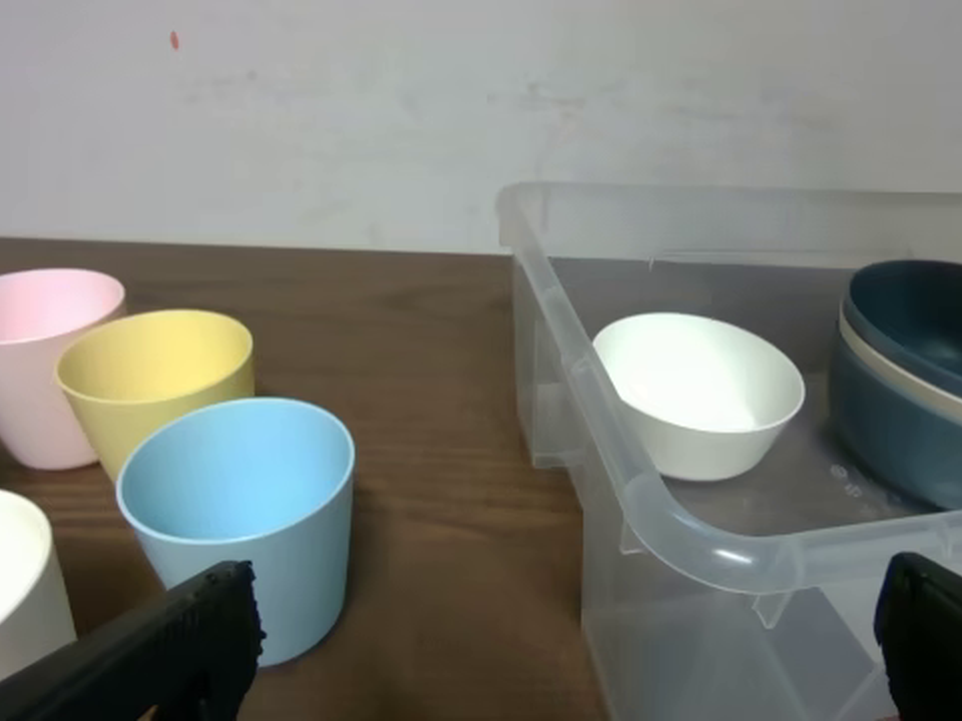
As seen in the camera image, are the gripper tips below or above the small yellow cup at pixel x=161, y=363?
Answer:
Below.
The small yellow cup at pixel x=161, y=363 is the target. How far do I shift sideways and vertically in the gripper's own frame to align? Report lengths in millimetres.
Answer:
Left: 191 mm, then down: 66 mm.
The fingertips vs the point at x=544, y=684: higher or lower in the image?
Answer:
Higher.
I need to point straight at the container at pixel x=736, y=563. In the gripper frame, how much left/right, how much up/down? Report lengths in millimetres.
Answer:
Right: 43 mm, then down: 36 mm.
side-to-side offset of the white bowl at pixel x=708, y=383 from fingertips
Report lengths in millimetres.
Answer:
Right: 96 mm.
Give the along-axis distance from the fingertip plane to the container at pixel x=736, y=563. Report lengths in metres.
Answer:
0.044 m.
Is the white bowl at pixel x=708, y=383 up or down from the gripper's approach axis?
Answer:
Down.
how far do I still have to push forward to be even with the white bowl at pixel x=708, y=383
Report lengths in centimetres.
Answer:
29.3 cm.
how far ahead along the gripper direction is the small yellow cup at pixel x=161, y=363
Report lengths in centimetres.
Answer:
21.0 cm.
